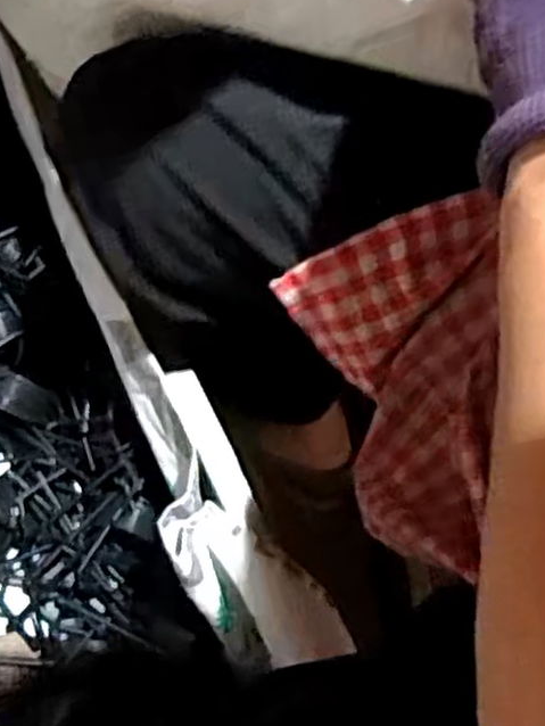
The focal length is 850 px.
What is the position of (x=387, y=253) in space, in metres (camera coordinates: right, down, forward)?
(0.051, -0.049, 0.412)

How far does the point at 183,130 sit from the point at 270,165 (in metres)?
0.046

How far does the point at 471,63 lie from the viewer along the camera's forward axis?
39.3cm

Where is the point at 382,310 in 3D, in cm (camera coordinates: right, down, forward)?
(5.1, -2.3, 42.0)

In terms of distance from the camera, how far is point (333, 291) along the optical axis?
426 millimetres

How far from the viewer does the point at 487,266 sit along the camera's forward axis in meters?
0.404

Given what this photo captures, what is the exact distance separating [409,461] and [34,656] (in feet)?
1.095

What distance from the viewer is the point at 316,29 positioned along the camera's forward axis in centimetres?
38.4

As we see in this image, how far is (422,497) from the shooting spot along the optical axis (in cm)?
42.9

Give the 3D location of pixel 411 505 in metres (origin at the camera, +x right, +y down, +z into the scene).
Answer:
(0.067, 0.071, 0.424)

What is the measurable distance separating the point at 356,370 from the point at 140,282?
12.4 centimetres

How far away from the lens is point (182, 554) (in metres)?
0.499

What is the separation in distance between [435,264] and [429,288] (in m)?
0.012

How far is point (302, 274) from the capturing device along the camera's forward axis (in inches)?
16.91

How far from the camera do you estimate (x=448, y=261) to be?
0.411 m

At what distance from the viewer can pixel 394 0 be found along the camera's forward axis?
14.05 inches
